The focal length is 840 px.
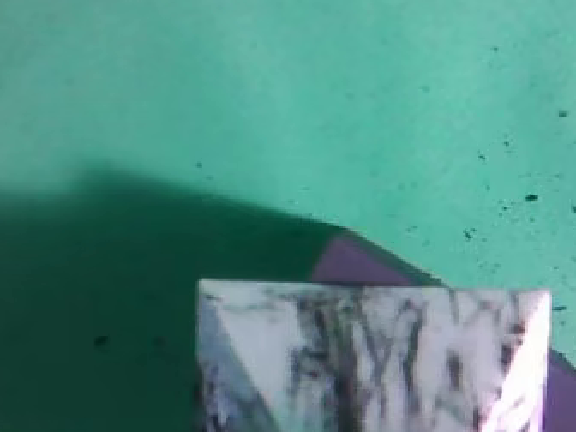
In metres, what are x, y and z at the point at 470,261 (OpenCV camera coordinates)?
(0.046, 0.011, 0.209)

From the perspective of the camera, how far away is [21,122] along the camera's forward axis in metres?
0.22

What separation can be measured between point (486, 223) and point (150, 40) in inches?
3.82

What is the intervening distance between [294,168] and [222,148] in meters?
0.02

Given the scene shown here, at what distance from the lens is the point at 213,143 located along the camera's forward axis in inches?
8.52

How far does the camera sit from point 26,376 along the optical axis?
0.728ft

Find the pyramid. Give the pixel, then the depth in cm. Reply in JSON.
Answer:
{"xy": [367, 350], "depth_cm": 10.9}

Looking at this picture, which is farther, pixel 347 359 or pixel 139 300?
pixel 139 300

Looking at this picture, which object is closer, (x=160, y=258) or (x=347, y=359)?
(x=347, y=359)

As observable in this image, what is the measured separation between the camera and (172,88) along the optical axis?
0.22 metres

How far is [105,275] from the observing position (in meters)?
0.22

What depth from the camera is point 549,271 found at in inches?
8.18

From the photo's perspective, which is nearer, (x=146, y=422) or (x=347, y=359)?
(x=347, y=359)

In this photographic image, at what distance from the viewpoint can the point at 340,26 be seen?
0.21 metres

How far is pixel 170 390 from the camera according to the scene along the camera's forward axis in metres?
0.22

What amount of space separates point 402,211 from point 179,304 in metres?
0.06

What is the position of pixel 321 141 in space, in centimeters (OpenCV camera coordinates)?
(0.8, -1.9, 21.3)

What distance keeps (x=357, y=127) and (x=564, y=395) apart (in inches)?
3.59
